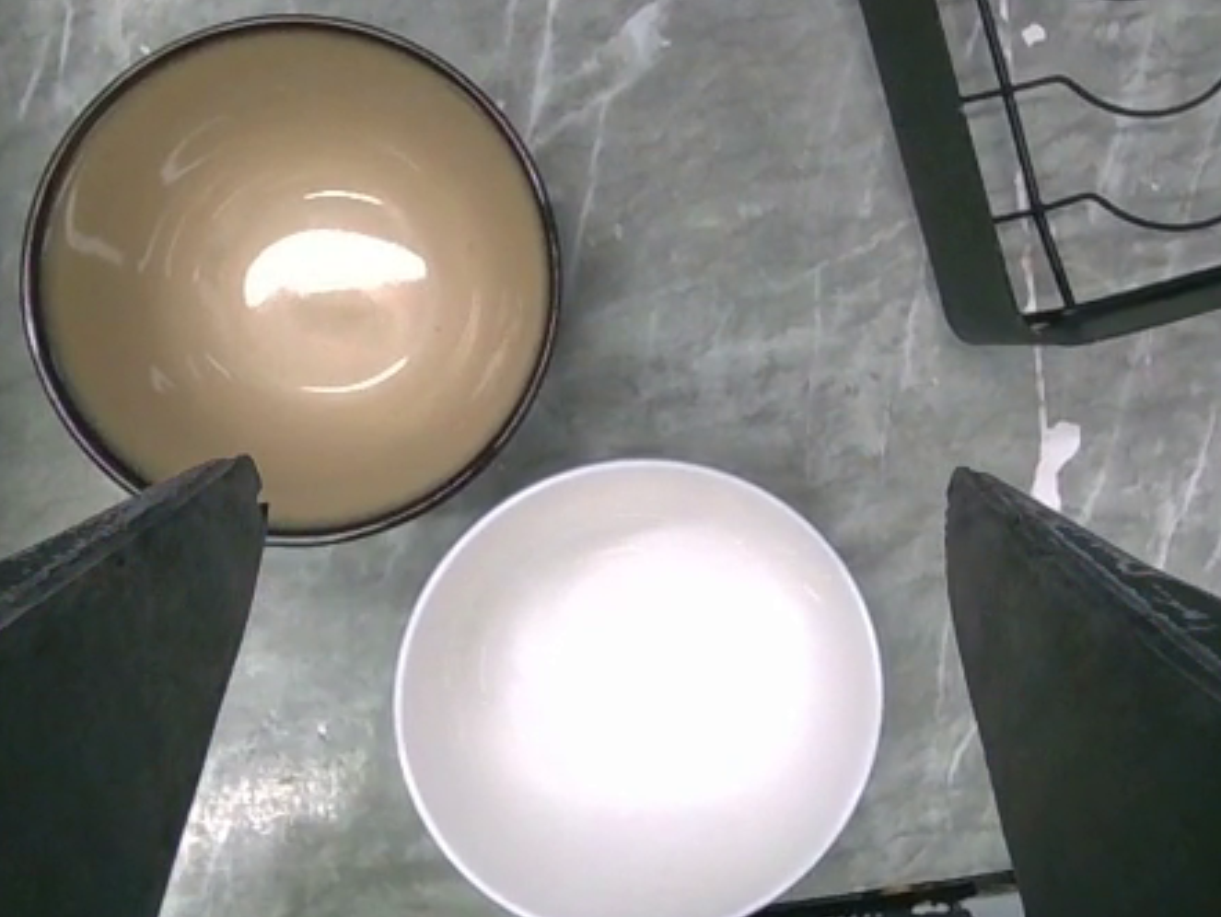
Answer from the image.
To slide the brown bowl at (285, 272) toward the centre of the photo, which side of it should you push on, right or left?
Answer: Left
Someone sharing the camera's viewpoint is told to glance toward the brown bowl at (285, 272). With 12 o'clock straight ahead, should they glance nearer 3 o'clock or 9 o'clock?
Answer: 9 o'clock
